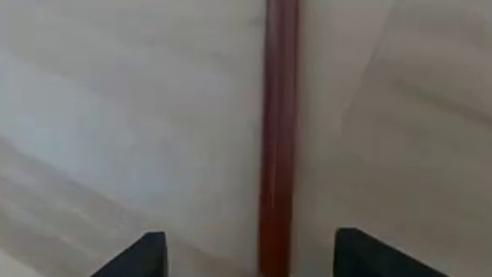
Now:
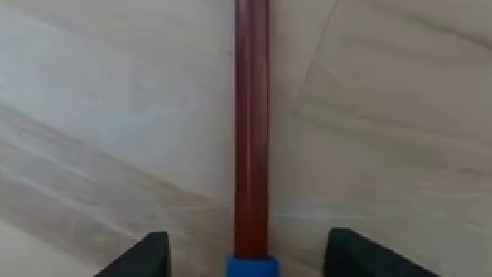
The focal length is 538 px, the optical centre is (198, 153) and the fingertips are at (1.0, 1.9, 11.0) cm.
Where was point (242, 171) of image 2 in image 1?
[265, 226]
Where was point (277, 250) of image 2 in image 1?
out of view
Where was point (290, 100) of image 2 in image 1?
[310, 170]
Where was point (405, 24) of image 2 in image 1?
[427, 105]
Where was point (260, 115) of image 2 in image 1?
[285, 167]
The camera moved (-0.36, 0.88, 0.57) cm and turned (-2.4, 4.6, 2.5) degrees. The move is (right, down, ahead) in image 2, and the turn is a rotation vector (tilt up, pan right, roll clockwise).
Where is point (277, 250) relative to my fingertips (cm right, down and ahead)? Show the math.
Match in image 1: out of view, so can't triangulate
Depth ≈ 10.6 cm
Right of the camera = (x - centre x) * depth / focal length = (277 - 198) * 10.6 / 538 = 1.6 cm
Down from the camera = (y - centre y) * depth / focal length = (250 - 153) * 10.6 / 538 = 1.9 cm
Offset = (right, down, depth) - fingertips = (1.6, 1.9, 10.6) - (1.0, 1.9, 11.0) = (0.6, 0.0, -0.4) cm
Between the fingers? yes
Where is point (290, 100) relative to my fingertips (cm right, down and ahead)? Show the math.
Match in image 1: (310, 170)
Lens distortion: small
Without the rotation = (310, 170) rotated by (2.4, -4.6, -2.5) degrees = (266, 143)
Shift in y = 143 - 100 = 43 px
Pixels from centre = 143 - 153 = -10 px
Depth = (focal length * move down - pixels from centre * move ahead) / shift = (538 * 0.88 - (-10) * 0.57) / 43 = (473.44 - (-5.7)) / 43 = 479.14 / 43 = 11.1 cm
Right of the camera = (x - centre x) * depth / focal length = (290 - 198) * 11.1 / 538 = 1.9 cm
Down from the camera = (y - centre y) * depth / focal length = (100 - 153) * 11.1 / 538 = -1.1 cm
Offset = (right, down, depth) - fingertips = (1.9, -1.1, 11.1) - (1.0, 1.9, 11.0) = (0.9, -3.0, 0.1) cm
Between the fingers? no
